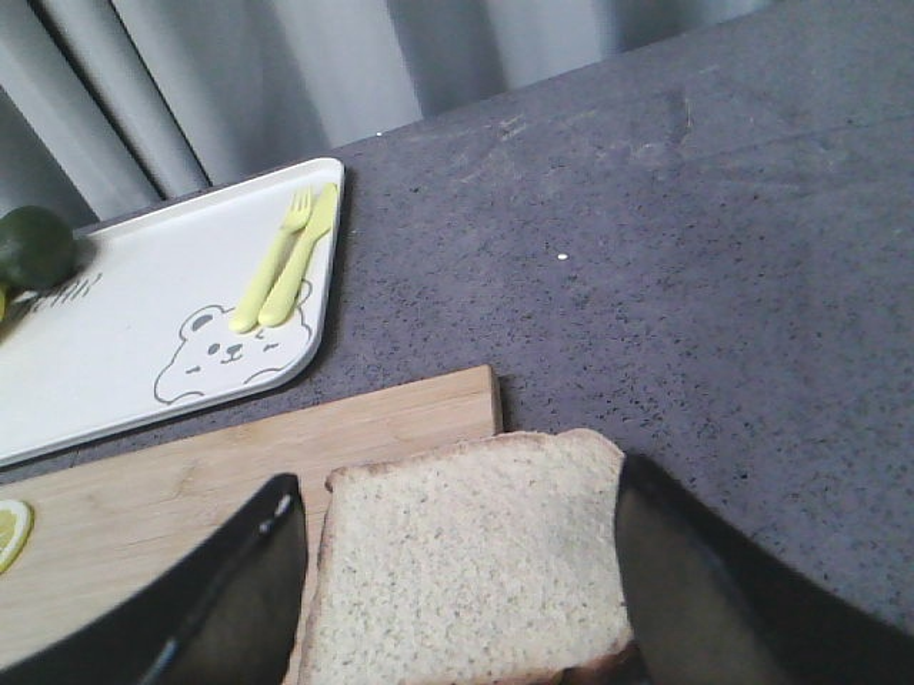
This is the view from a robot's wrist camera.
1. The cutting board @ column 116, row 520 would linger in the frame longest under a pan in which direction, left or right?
left
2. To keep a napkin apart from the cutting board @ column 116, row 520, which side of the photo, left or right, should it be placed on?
right
